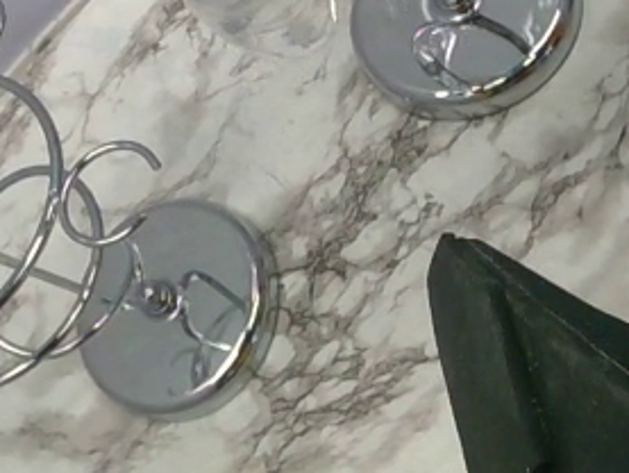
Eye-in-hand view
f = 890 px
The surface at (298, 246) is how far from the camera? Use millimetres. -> 586
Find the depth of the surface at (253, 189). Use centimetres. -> 61.1
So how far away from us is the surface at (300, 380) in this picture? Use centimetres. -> 55.9
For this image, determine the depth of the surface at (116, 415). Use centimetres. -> 59.8
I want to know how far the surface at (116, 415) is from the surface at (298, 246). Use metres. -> 0.166
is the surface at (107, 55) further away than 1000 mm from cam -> No
